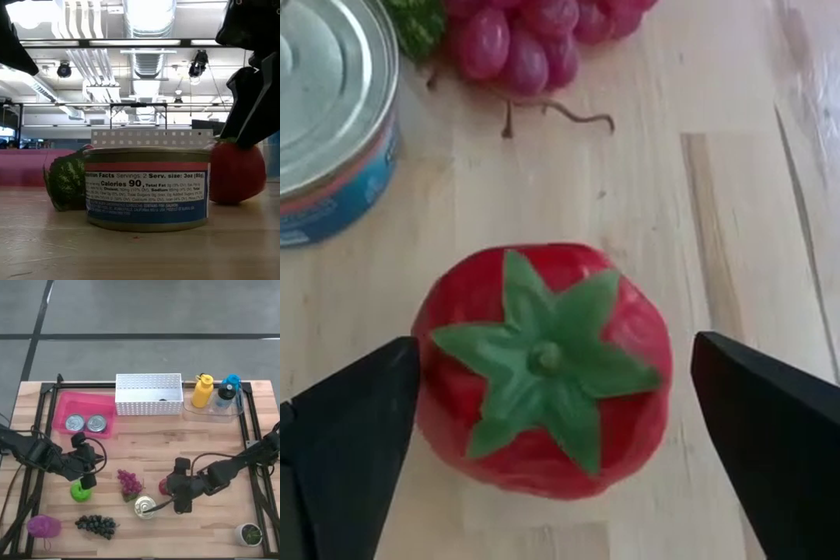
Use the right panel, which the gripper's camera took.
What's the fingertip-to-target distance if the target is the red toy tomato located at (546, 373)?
0.7 cm.
